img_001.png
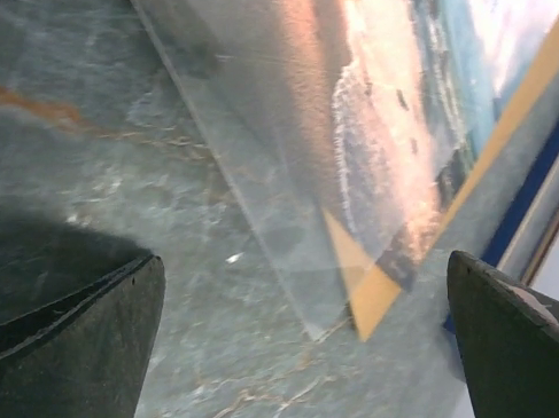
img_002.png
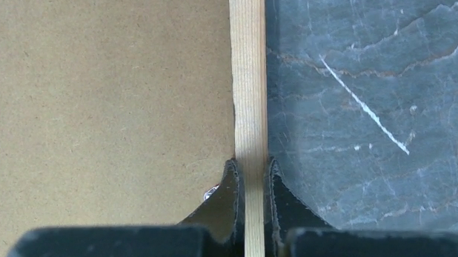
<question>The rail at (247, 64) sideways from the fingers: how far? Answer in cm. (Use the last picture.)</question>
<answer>Left by 0.4cm</answer>
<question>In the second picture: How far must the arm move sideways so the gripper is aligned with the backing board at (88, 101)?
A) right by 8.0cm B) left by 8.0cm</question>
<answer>B)</answer>
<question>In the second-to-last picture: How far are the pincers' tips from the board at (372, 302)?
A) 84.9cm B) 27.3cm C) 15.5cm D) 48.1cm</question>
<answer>C)</answer>
